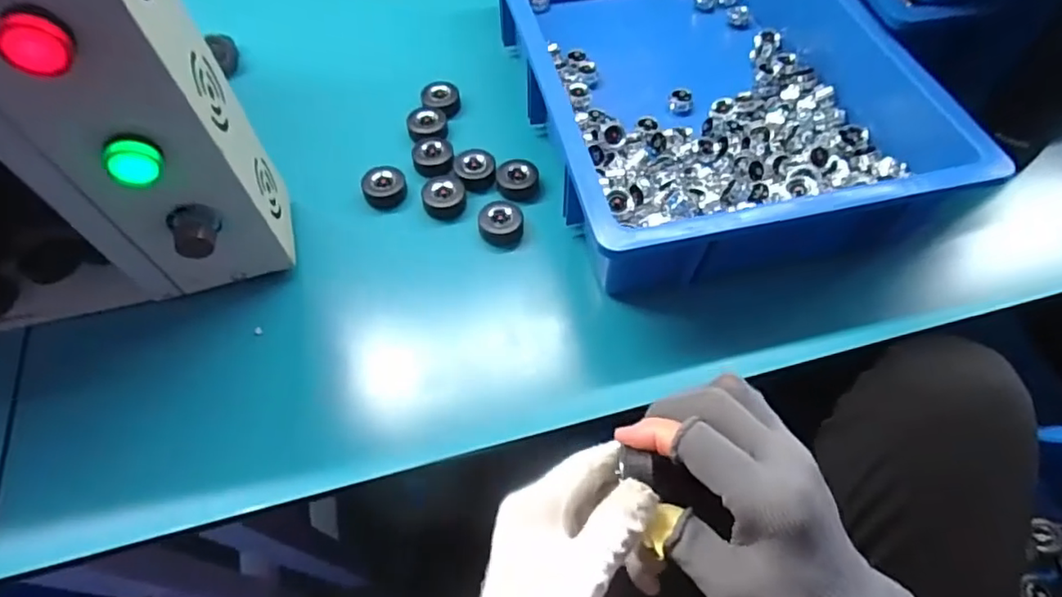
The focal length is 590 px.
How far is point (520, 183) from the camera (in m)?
0.518
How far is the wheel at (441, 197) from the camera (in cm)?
51.1
